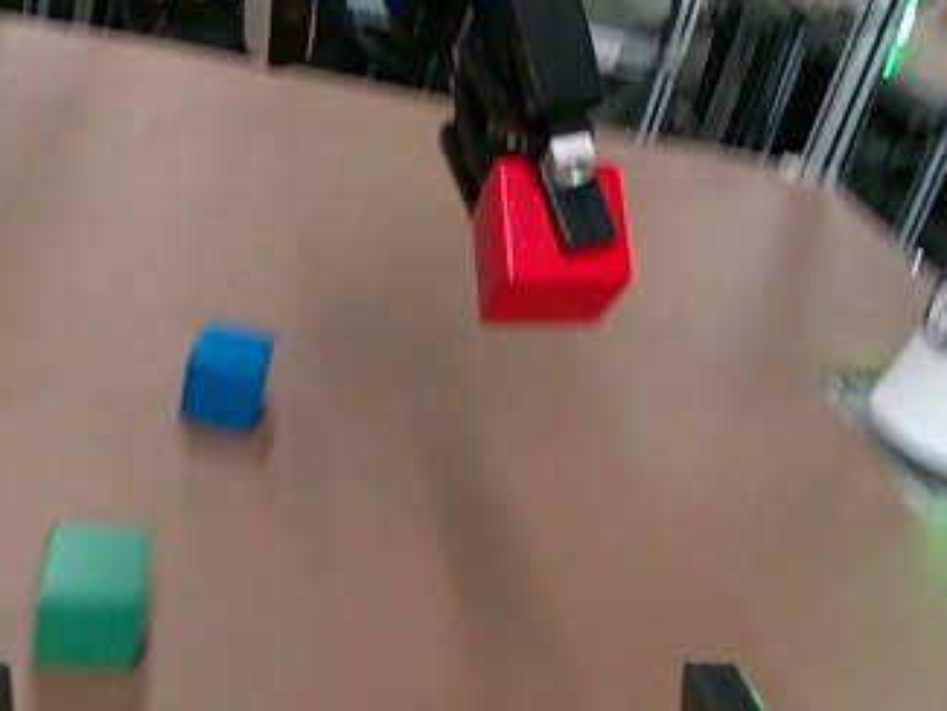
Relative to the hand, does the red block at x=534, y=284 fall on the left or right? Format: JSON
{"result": "right"}
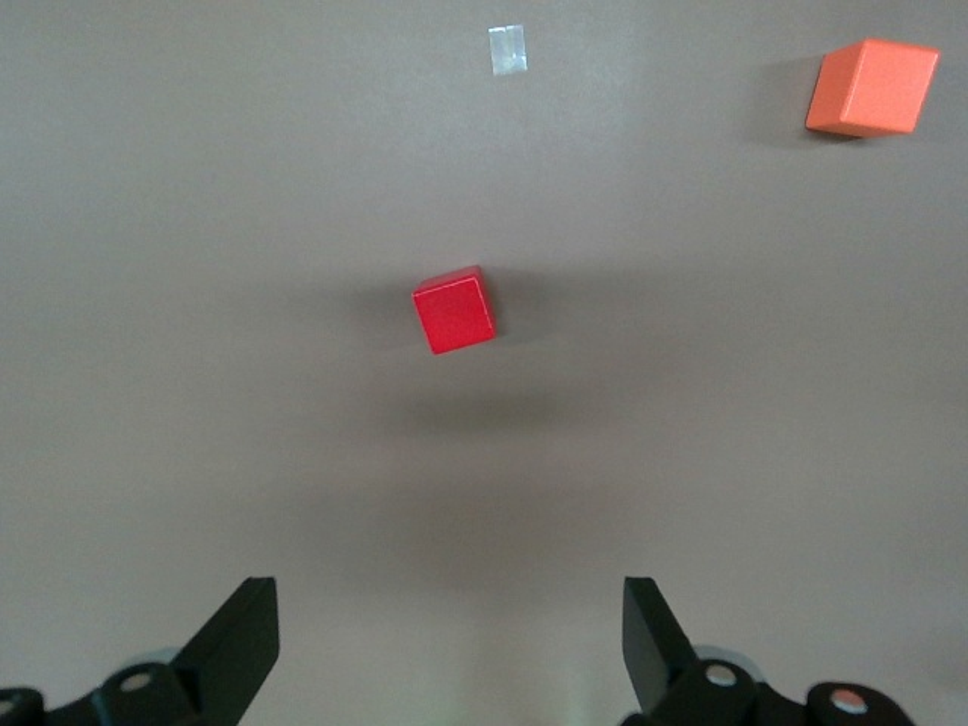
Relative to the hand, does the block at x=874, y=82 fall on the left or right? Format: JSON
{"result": "right"}
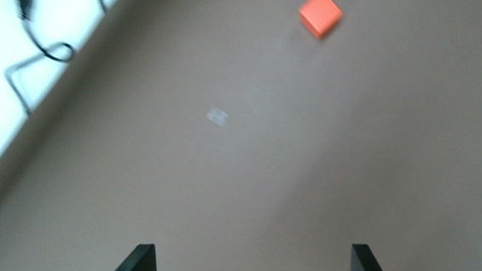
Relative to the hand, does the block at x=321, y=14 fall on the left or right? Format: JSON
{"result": "right"}
